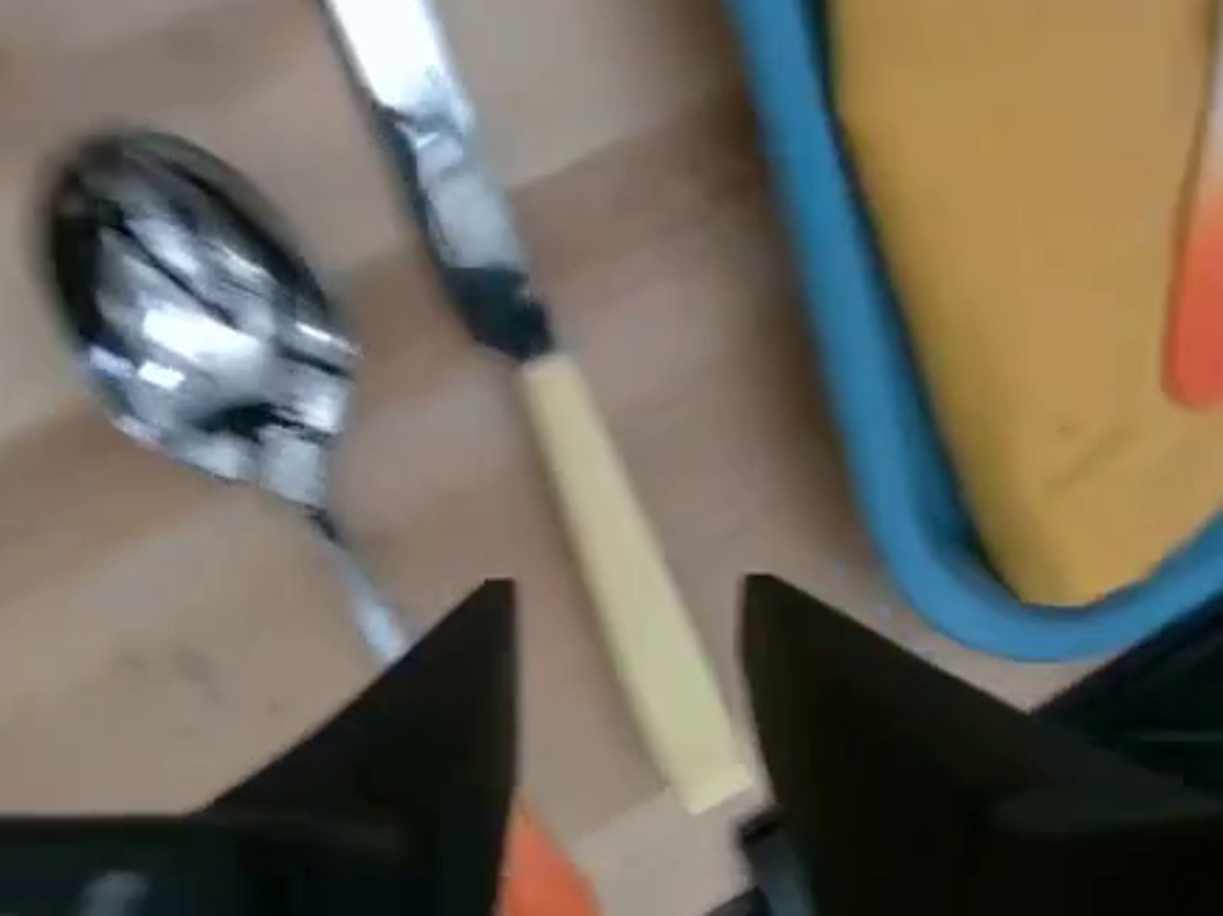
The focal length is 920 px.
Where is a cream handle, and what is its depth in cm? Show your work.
Location: (657, 652)
Edge pixels: (593, 596), (666, 567)
Size in pixels = sqrt((666 - 593)^2 + (596 - 567)^2) = 79 px
Actual size ≈ 1.7 cm
Distance = focal length * actual size / size in pixels = 920 * 1.7 / 79 = 19.8 cm
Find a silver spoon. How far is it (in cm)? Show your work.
Location: (212, 348)
Edge pixels: (162, 450), (344, 332)
Size in pixels = sqrt((344 - 162)^2 + (450 - 332)^2) = 217 px
Actual size ≈ 3.7 cm
Distance = focal length * actual size / size in pixels = 920 * 3.7 / 217 = 15.7 cm
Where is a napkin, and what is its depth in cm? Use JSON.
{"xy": [1021, 38], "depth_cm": 17.9}
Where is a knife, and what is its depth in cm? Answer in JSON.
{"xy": [596, 497], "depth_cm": 18.6}
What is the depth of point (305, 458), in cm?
17.1
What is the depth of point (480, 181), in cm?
16.4
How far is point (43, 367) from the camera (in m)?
0.155
